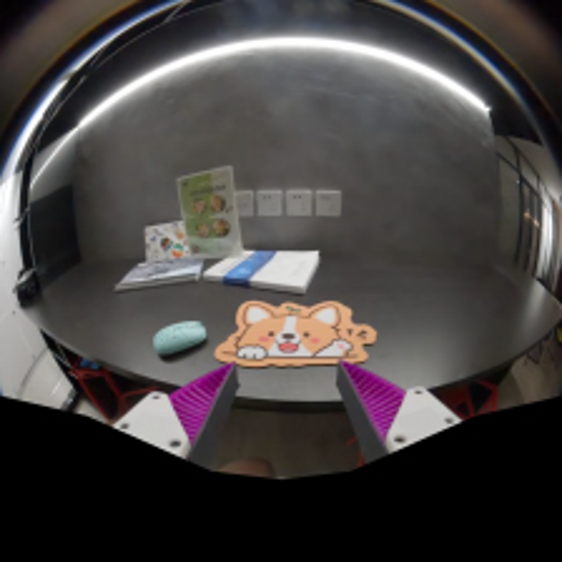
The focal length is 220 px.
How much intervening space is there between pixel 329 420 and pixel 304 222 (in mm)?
1147

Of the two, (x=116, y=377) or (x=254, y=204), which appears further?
(x=116, y=377)

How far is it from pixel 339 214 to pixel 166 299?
0.626m

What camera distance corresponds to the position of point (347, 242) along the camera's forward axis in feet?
2.570

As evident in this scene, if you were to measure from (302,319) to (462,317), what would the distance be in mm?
407

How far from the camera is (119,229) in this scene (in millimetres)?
819

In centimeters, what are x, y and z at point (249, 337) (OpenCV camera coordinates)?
(-5.7, 10.3, 38.5)

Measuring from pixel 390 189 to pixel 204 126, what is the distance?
73.0cm

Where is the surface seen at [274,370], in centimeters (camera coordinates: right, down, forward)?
(-1.0, 13.7, 31.7)

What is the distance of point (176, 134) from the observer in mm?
642

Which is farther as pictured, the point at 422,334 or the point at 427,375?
the point at 422,334

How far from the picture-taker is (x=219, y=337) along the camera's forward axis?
0.387 metres

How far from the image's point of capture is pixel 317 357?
1.093 feet

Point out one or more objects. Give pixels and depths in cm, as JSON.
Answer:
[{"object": "mouse", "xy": [179, 337], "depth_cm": 33.9}, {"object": "counter", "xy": [427, 314], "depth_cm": 42.1}, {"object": "mat", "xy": [297, 334], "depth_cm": 38.8}, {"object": "grey wall", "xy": [377, 151], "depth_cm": 63.3}]

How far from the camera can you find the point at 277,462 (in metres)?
0.870

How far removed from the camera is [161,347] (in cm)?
32.4

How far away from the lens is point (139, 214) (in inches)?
31.01

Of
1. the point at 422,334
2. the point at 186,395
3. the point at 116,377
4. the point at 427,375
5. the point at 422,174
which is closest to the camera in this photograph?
the point at 186,395
